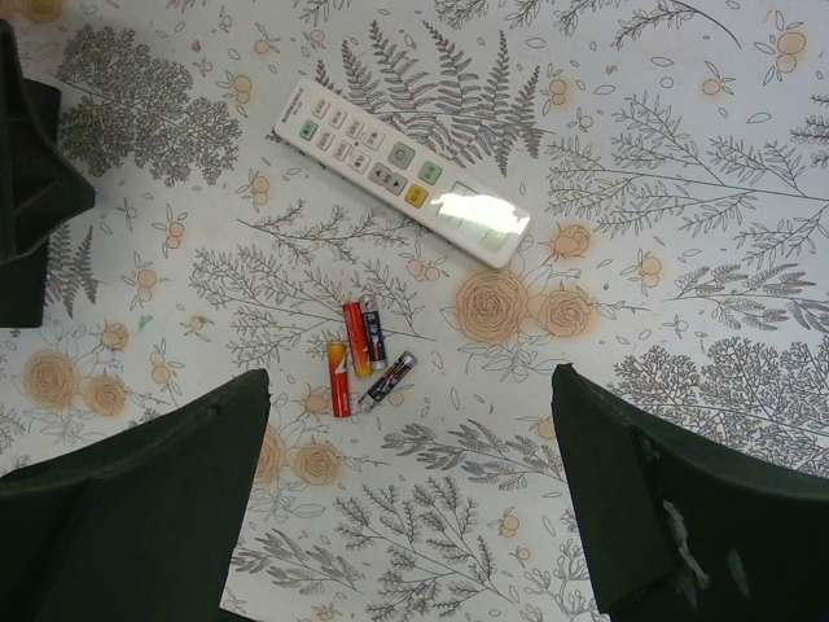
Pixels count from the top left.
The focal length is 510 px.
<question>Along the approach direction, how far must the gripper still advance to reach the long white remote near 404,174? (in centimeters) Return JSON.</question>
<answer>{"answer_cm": 15.0}</answer>
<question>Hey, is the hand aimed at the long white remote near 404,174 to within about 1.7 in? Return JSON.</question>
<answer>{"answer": true}</answer>
